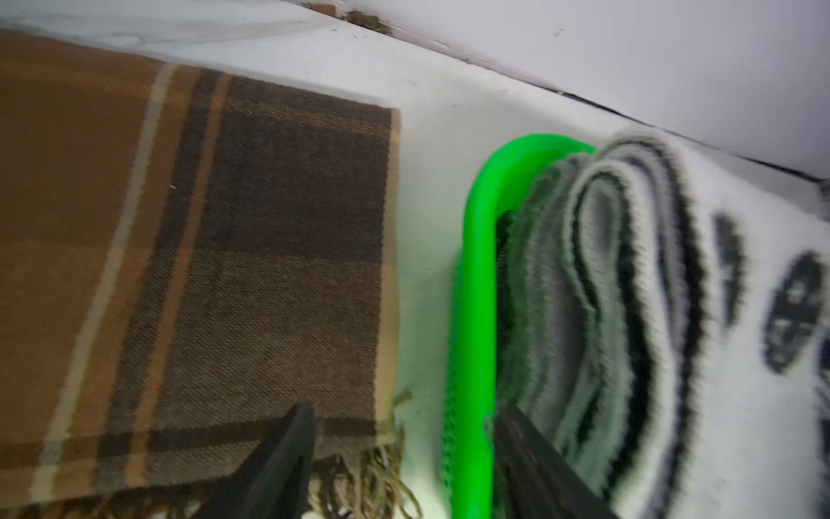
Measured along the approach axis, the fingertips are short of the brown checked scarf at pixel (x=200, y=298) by six centimetres.
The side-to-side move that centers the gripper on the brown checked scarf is eleven centimetres left.
